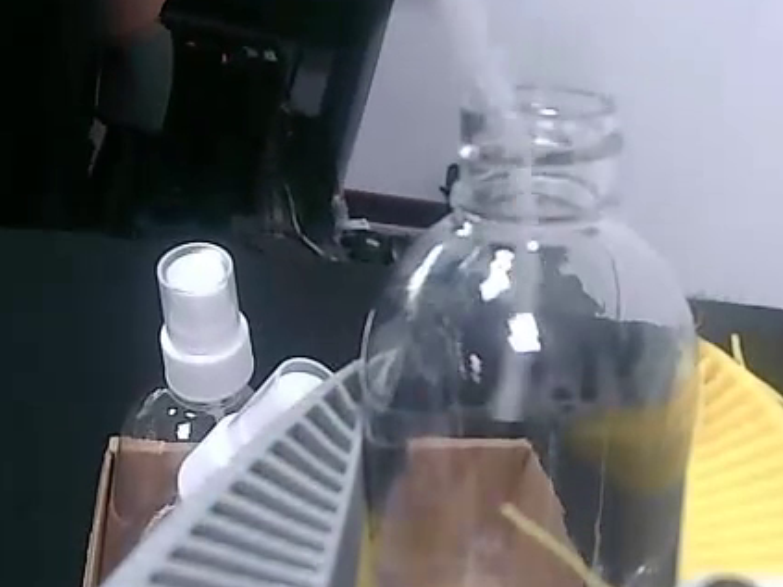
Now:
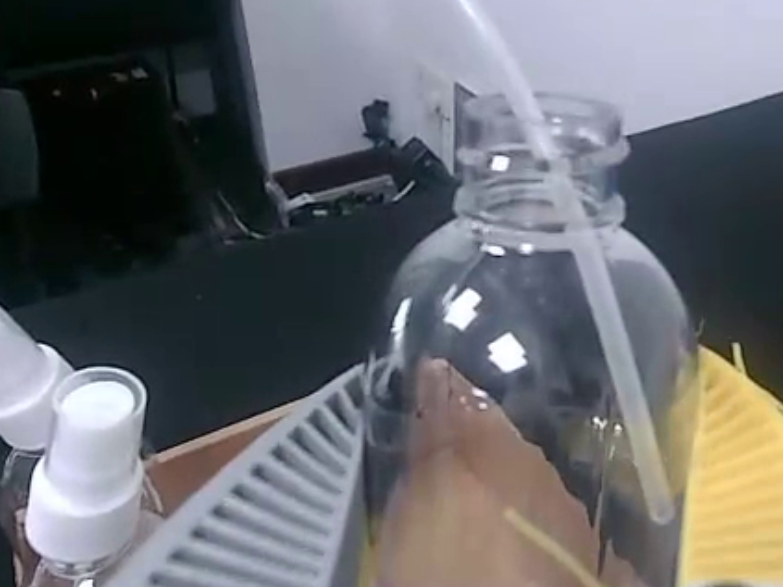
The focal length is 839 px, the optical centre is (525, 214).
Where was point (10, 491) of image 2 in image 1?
[140, 424]
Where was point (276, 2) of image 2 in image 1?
[415, 43]
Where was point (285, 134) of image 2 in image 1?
[371, 162]
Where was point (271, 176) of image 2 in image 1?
[341, 191]
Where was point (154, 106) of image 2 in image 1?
[272, 90]
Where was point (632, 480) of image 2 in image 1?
moved
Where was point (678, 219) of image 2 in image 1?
hidden
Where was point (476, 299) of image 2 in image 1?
moved
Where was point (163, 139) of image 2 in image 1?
[263, 122]
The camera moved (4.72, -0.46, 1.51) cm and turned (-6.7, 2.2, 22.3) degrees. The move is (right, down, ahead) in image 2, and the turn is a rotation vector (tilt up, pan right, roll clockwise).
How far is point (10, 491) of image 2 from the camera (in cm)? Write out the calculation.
Same point in image 1: (140, 424)
Lens distortion: small
With the camera's turn undone = (140, 424) rotated by (6.7, -2.2, -22.3) degrees = (203, 460)
Shift in x = 203 − 10 = 193 px
Pixels from centre = 203 − 525 = -322 px
Depth = (focal length × move right − pixels from centre × move ahead) ÷ shift = (839 × 4.72 − (-322) × 1.51) ÷ 193 = (3960.08 − (-486.22)) ÷ 193 = 4446.3 ÷ 193 = 23.0 cm
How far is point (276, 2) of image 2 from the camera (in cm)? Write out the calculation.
Same point in image 1: (415, 43)
Lens distortion: small
With the camera's turn undone = (415, 43) rotated by (6.7, -2.2, -22.3) degrees = (301, 2)
Shift in x = 301 − 276 = 25 px
Pixels from centre = 301 − 525 = -224 px
Depth = (focal length × move right − pixels from centre × move ahead) ÷ shift = (839 × 4.72 − (-224) × 1.51) ÷ 25 = (3960.08 − (-338.24)) ÷ 25 = 4298.32 ÷ 25 = 171.9 cm
